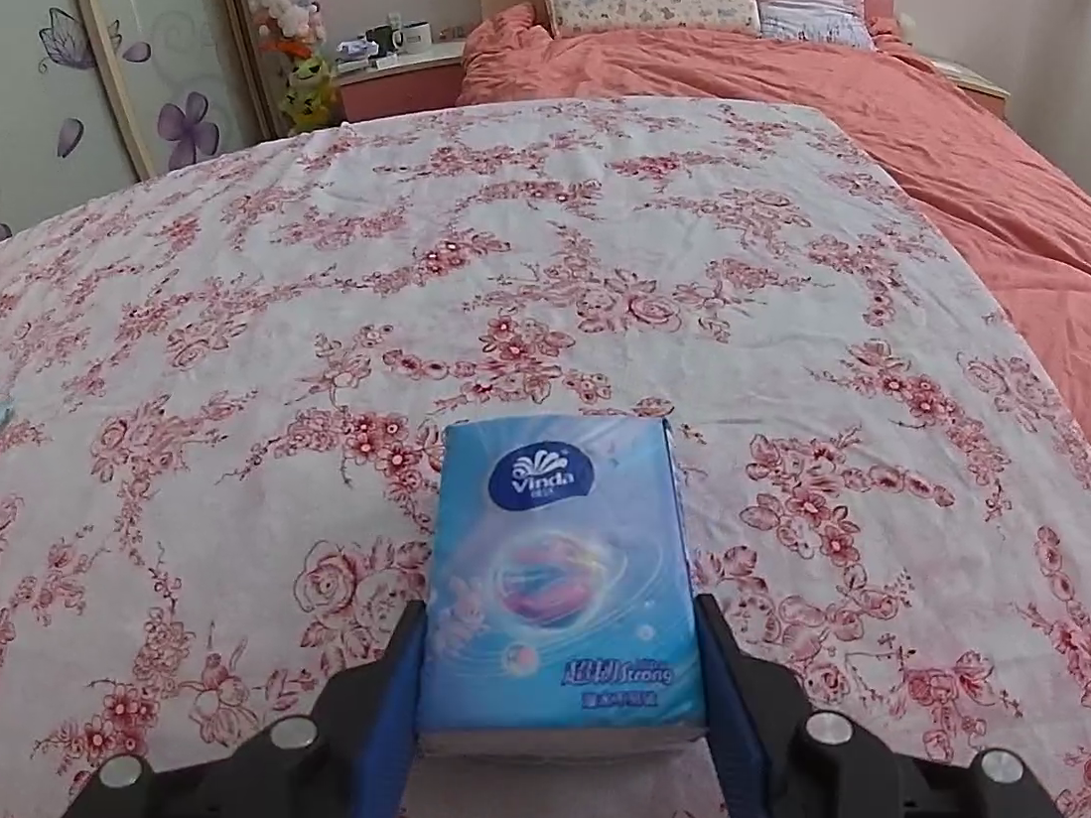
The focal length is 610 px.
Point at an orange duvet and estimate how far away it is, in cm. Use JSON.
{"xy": [989, 208], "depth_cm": 79.8}
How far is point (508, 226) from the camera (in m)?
0.24
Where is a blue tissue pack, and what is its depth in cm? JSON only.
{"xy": [564, 647], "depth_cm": 9.8}
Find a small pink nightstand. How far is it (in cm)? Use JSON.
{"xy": [420, 83], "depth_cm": 156.9}
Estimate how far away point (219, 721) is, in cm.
11.6
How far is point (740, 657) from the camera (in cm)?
9.0
